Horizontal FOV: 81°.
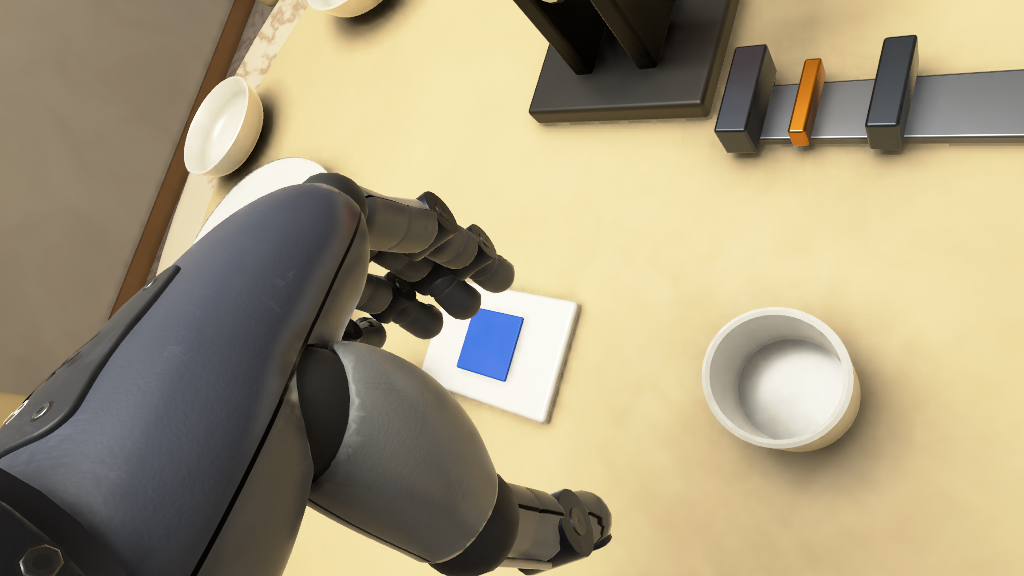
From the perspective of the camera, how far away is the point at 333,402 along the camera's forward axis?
0.094m

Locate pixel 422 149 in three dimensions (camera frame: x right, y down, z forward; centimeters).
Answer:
(-8.8, -13.6, 58.9)

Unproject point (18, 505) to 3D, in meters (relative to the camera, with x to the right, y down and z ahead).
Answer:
(-0.050, 0.022, 0.060)

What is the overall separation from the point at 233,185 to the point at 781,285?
2.287 feet

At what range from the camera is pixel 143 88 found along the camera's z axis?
2.581 m

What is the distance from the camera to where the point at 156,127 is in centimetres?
264.1

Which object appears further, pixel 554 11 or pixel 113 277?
pixel 113 277

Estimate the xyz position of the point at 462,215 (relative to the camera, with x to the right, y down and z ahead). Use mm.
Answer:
(-44, -64, 531)

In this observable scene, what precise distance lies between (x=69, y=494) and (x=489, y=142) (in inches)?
19.54

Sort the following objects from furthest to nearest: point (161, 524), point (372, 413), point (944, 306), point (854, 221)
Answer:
1. point (854, 221)
2. point (944, 306)
3. point (372, 413)
4. point (161, 524)

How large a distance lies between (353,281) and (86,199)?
9.674ft

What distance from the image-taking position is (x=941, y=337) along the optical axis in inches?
12.08

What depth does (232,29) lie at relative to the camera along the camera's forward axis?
110.80 inches

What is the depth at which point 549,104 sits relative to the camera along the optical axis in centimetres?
48.2

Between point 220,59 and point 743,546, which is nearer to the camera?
point 743,546

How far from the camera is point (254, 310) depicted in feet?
0.306

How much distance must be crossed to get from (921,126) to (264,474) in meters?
0.382

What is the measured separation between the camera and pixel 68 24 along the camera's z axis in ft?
7.705

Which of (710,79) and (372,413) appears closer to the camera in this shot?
(372,413)

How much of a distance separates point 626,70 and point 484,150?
14.8 centimetres

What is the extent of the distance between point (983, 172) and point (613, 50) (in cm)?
25.4

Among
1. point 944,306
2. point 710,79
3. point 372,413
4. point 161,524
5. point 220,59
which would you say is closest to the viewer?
point 161,524

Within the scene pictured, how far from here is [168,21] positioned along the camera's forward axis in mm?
2619
